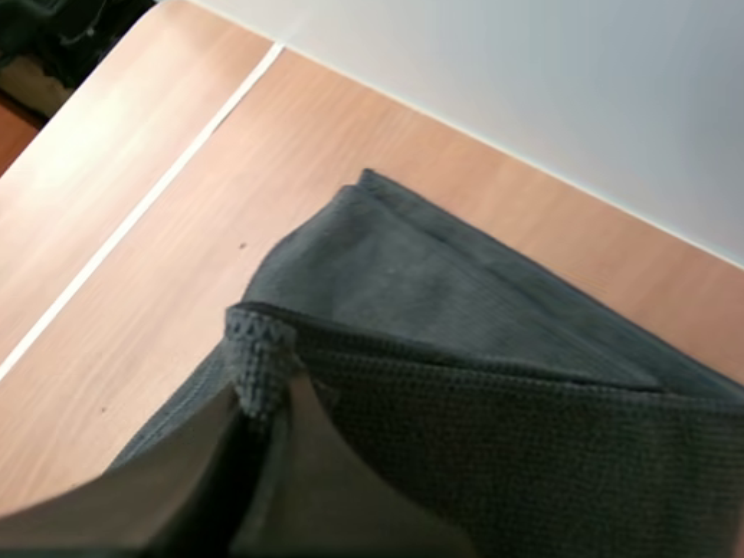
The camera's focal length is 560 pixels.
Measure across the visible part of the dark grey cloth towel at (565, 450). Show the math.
Physical size ≈ 21.7 cm
Edges: (259, 268), (732, 550)
Size in the image = sqrt((732 - 259)^2 + (550 - 268)^2) = 551 px
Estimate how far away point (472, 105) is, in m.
0.235
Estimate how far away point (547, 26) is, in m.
0.146
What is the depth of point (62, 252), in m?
0.416
